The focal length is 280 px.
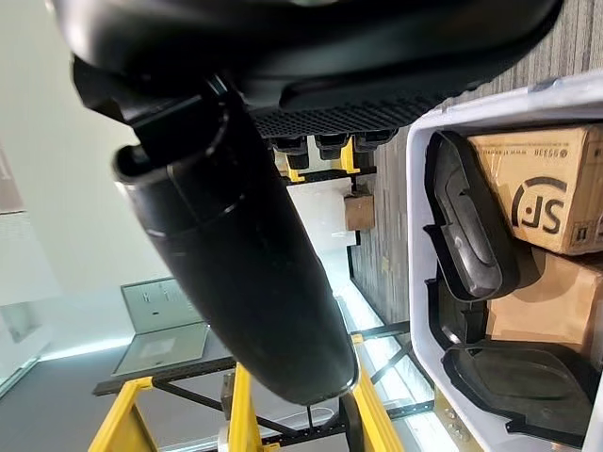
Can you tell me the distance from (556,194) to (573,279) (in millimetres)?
120

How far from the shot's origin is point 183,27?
45 mm

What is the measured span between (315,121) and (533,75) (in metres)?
1.032

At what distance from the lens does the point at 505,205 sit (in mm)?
400

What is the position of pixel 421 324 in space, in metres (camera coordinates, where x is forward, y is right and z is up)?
(0.681, 0.295, -0.223)

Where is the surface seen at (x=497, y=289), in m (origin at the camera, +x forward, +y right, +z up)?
(0.411, 0.287, -0.084)

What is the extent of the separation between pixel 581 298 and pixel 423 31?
18.38 inches

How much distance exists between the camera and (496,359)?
18.00 inches

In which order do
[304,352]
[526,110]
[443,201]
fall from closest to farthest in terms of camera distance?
[304,352], [526,110], [443,201]

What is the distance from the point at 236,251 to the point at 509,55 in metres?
0.065

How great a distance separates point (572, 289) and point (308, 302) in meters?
0.453

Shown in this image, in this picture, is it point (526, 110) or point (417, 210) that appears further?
point (417, 210)

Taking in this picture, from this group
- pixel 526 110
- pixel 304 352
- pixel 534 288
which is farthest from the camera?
pixel 534 288

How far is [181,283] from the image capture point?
72mm

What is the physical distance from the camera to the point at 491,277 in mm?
421

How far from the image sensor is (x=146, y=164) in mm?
59

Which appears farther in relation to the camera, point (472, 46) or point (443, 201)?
point (443, 201)

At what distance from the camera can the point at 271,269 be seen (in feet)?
0.226

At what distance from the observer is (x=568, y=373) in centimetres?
35.0

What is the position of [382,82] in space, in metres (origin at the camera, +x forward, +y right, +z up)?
(0.056, 0.016, 0.029)

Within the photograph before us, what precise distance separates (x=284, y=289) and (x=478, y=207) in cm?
44.9

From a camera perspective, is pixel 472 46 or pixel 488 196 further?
pixel 488 196

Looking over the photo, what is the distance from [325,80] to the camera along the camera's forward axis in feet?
0.182
